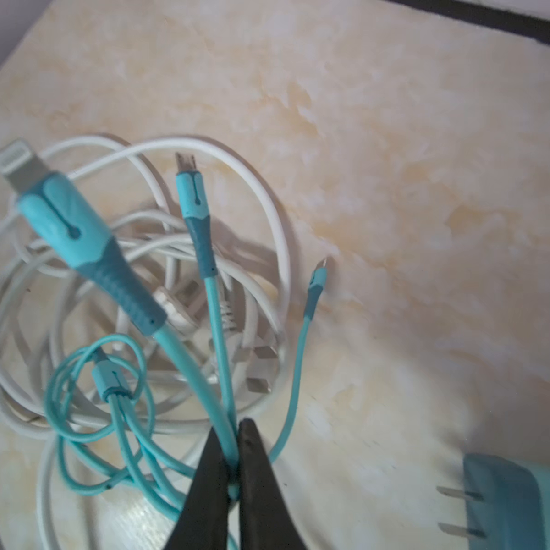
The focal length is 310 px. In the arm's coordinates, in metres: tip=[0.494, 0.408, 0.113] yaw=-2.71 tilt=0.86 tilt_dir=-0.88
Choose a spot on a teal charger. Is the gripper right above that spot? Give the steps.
Teal charger: pixel (536, 507)
Where the gripper would land: (228, 437)
Gap right in the picture ≈ 0.105 m
Gap up in the picture ≈ -0.028 m
Picture right, in the arm's axes = (cos(yaw), sin(yaw)) = (cos(-2.71), sin(-2.71)) = (-0.908, -0.418)
Picture up, in the arm's axes = (-sin(yaw), cos(yaw)) = (0.418, -0.908)
Move = gap right × picture right + gap up × picture up = 0.105 × (-0.908, -0.418) + (-0.028) × (0.418, -0.908) = (-0.107, -0.018) m
Target = tip + move = (0.494, 0.408) + (-0.107, -0.018) = (0.387, 0.390) m
Length of the move = √((-0.107)² + (-0.018)²) = 0.109 m
Lined up (within 0.02 m)? 0.109 ≥ 0.02, so no
